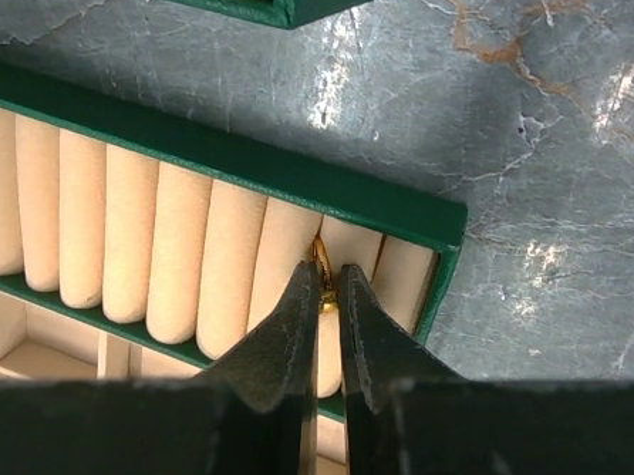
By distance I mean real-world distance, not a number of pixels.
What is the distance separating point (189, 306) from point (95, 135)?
57 mm

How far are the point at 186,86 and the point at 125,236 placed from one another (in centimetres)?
4.8

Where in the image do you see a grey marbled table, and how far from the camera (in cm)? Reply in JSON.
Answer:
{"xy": [599, 70], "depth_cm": 12.3}

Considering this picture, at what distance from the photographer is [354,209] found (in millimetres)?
136

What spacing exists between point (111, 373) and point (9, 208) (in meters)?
0.07

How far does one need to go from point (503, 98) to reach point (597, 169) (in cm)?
2.9

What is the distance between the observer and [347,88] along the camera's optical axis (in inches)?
5.67

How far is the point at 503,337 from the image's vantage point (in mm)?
164

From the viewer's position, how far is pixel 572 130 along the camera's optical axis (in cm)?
13.1

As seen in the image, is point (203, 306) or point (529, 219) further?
point (203, 306)

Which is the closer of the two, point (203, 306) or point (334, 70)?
point (334, 70)

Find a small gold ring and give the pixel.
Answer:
(321, 256)

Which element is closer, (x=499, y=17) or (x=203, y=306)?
(x=499, y=17)

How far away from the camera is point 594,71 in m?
0.12

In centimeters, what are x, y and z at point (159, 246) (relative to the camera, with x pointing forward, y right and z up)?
(16.4, -4.5, -0.2)

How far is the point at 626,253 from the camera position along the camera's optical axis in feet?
0.46

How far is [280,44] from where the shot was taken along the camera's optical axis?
144mm

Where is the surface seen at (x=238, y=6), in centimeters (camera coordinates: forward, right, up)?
(8.4, -1.2, 3.6)

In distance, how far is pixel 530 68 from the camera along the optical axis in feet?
0.42
